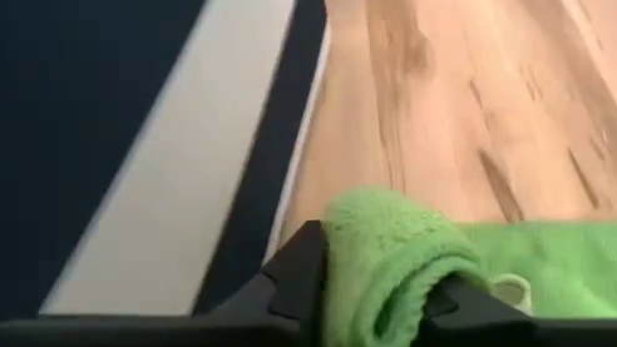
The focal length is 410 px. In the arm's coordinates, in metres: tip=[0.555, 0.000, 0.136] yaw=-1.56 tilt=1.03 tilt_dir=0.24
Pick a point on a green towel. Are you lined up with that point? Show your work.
Green towel: pixel (605, 269)
Spot straight below the gripper: (408, 345)
Gap right in the picture ≈ 0.096 m
Gap up in the picture ≈ 0.026 m
Picture right, in the arm's axes = (cos(yaw), sin(yaw)) = (cos(-1.56), sin(-1.56)) = (0.011, -1.000)
Picture up, in the arm's axes = (-sin(yaw), cos(yaw)) = (1.000, 0.011)
Move = gap right × picture right + gap up × picture up = 0.096 × (0.011, -1.000) + 0.026 × (1.000, 0.011) = (0.027, -0.096) m
New position = tip + move = (0.555, 0.000) + (0.027, -0.096) = (0.582, -0.096) m
Length of the move = √(0.027² + (-0.096)²) = 0.100 m
Lined up (within 0.02 m)? 0.100 ≥ 0.02, so no
